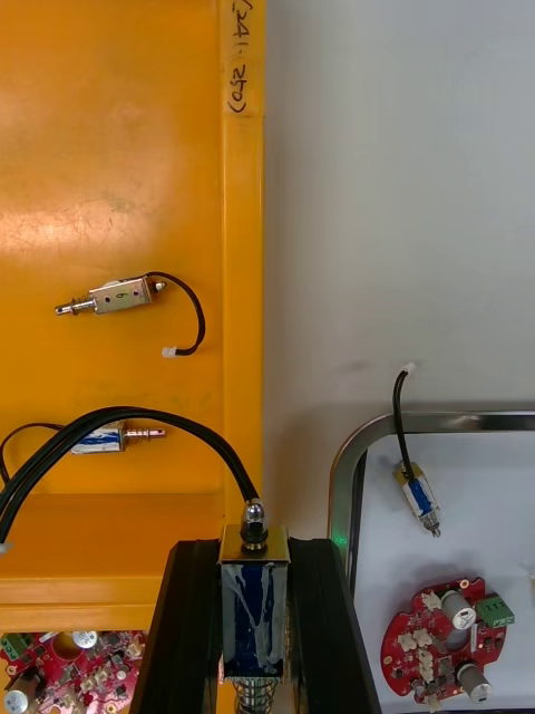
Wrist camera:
camera range to the spot at [360, 329] (m): 0.25
camera range to the spot at [321, 374] (m): 0.26
camera range to the spot at [383, 382] (m): 0.26
camera range to the spot at [445, 649] (m): 0.28
camera range to the spot at [21, 434] (m): 0.26
